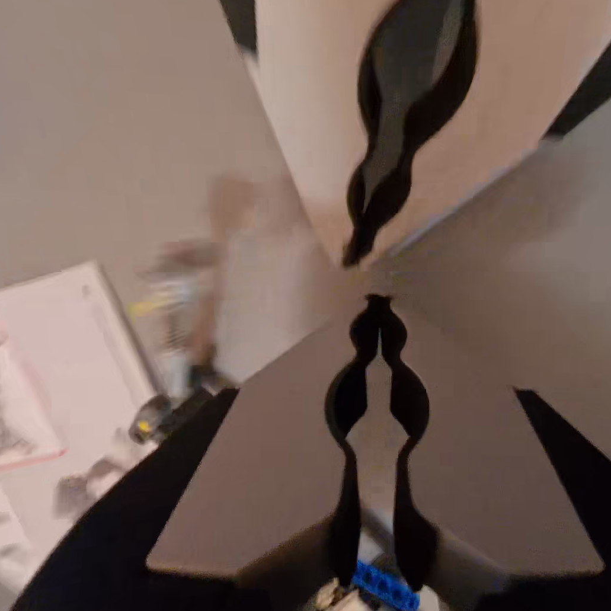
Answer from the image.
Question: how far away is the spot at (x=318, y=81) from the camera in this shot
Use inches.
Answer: The depth is 4.0 in.

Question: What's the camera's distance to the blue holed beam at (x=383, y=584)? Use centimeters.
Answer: Roughly 19.5 cm.

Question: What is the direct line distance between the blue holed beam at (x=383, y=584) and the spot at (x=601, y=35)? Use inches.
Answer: Somewhere around 8.1 in.

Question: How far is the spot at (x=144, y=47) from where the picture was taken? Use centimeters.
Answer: 17.1 cm, roughly.

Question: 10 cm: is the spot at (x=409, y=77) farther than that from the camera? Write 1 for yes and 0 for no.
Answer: 1

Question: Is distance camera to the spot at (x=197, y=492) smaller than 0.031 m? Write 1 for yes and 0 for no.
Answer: 0

